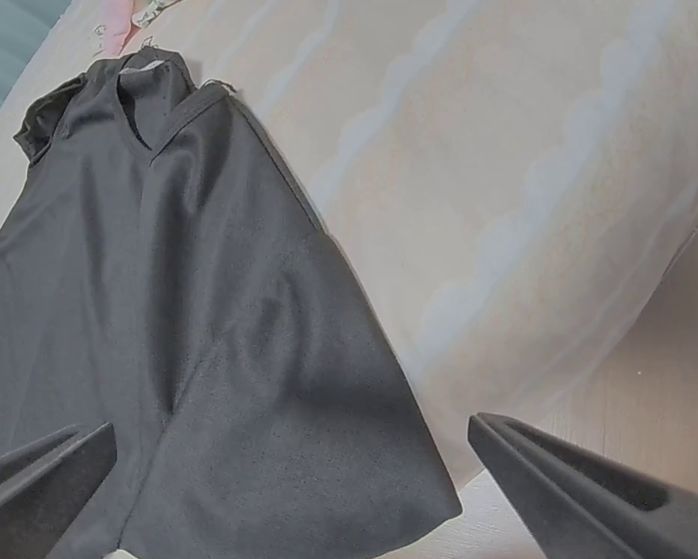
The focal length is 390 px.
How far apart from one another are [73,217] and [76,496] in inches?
11.22

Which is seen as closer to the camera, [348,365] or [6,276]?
[348,365]

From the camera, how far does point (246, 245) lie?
0.171 metres

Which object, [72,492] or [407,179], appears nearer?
[72,492]

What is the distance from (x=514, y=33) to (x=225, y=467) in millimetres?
215

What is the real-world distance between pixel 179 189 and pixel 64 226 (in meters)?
0.167

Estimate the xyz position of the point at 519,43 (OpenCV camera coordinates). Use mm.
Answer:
(73, -93, 138)

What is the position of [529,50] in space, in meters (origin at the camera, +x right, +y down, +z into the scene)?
(0.076, -0.088, 0.135)

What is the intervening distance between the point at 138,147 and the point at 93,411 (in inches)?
7.32

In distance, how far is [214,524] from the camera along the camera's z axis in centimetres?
14.6

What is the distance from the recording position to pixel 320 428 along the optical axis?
5.47 inches

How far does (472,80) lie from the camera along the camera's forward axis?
0.144 meters

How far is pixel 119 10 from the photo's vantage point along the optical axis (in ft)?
1.057

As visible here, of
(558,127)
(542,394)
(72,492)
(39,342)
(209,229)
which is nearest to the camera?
(72,492)

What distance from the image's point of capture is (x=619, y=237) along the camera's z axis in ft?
0.438

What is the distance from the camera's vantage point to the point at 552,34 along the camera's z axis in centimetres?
13.2

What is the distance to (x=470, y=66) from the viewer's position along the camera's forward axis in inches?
5.72

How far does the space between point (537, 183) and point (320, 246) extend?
3.31 inches

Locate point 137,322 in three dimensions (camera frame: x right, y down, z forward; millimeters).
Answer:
(-107, 24, 181)

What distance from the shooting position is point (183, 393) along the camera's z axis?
0.163 m

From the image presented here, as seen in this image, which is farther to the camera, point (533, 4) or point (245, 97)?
point (245, 97)

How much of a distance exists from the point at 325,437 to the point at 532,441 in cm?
7.8

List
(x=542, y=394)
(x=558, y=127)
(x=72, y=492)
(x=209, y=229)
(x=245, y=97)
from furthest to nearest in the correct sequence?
(x=245, y=97)
(x=209, y=229)
(x=542, y=394)
(x=558, y=127)
(x=72, y=492)
